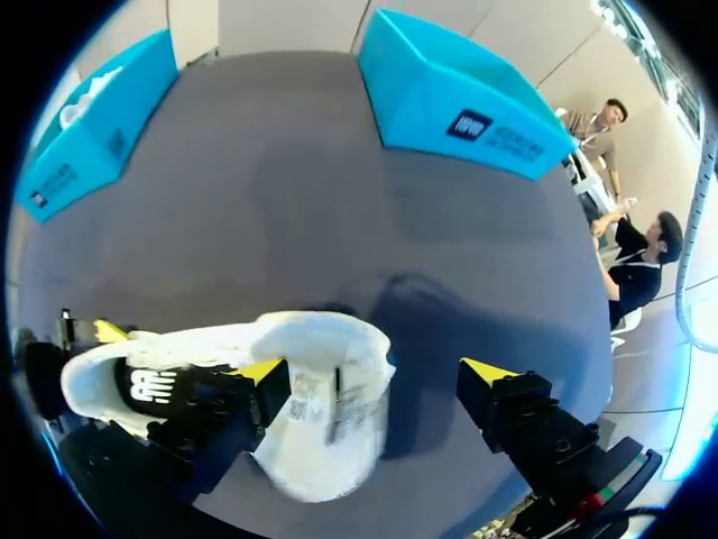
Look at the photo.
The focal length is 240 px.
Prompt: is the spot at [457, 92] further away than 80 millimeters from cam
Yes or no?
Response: yes

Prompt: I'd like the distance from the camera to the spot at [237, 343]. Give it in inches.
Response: The depth is 5.9 inches.

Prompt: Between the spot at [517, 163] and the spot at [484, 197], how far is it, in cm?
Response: My estimate is 12.9 centimeters.

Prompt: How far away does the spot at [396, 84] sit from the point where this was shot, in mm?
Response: Estimated at 224 millimeters.

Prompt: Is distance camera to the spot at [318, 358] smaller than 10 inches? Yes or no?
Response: yes

